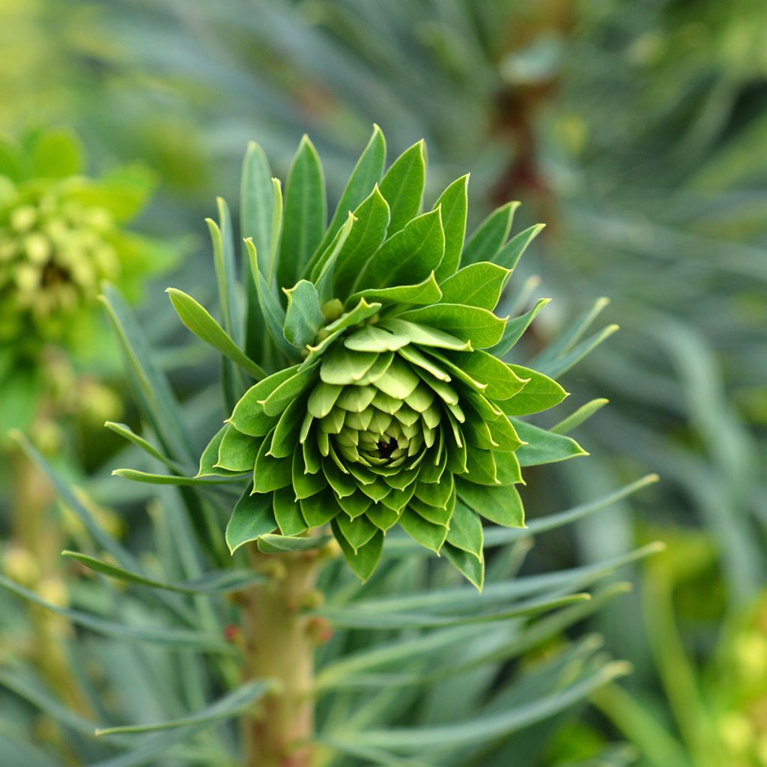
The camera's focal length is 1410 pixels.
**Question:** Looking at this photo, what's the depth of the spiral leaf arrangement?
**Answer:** 8.0 in

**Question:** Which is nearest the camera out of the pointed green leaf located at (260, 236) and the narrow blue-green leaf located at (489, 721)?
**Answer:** The pointed green leaf

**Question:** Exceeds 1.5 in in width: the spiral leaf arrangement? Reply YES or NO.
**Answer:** YES

